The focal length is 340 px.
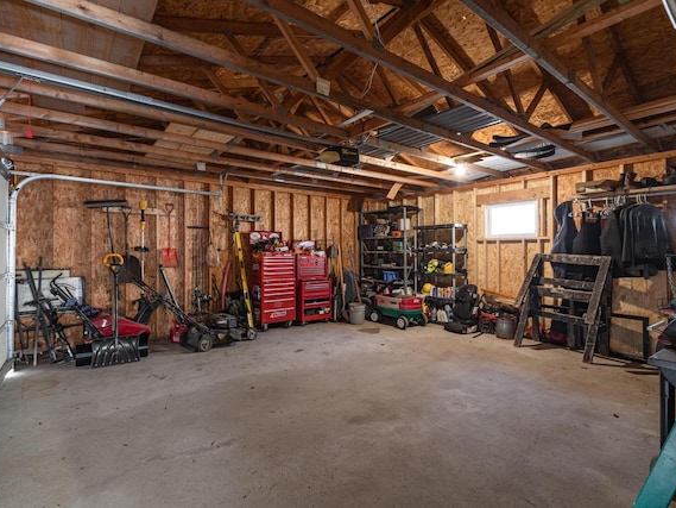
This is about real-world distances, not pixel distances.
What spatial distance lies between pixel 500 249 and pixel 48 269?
7.16m

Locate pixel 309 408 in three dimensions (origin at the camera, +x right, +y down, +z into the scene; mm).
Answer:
(-251, 1345, 2997)

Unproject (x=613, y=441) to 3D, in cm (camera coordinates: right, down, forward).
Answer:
(198, 135, 255)

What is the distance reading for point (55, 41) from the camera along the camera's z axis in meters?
2.20

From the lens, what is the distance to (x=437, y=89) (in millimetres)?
2771

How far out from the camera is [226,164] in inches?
210

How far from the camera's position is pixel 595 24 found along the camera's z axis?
239 centimetres

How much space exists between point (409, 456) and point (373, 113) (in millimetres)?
2827

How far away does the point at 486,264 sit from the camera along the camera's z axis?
6.47 meters

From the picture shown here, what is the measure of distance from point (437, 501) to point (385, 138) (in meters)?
3.51

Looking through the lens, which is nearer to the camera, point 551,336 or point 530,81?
point 530,81

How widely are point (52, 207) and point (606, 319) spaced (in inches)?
312

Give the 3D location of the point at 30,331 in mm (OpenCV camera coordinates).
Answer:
(-4125, 1034, 4472)

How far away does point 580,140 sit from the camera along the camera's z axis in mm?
4383

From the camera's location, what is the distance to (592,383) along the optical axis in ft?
12.1

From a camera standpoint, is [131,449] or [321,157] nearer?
[131,449]

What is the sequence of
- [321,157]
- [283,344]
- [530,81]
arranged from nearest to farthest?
[321,157] → [530,81] → [283,344]

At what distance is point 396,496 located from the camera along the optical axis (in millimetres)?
1937

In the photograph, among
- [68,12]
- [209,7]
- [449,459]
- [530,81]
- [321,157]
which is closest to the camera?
[68,12]

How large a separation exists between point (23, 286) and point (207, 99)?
383cm

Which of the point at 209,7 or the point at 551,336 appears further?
the point at 551,336

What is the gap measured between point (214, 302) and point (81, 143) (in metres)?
3.14

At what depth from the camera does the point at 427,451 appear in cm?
238
